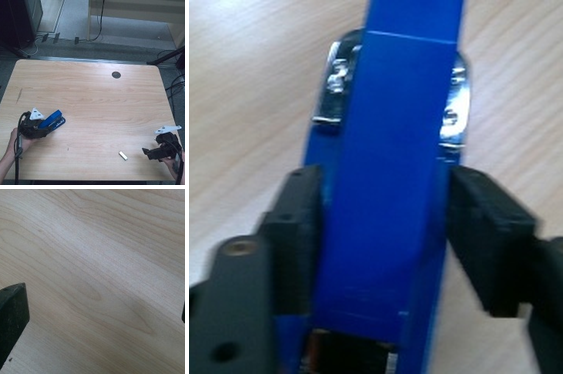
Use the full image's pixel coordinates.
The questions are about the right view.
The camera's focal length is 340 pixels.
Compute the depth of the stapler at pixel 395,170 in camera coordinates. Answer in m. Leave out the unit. 0.083
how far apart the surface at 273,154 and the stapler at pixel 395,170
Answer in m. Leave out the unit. 0.065
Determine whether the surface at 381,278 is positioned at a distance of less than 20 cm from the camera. Yep
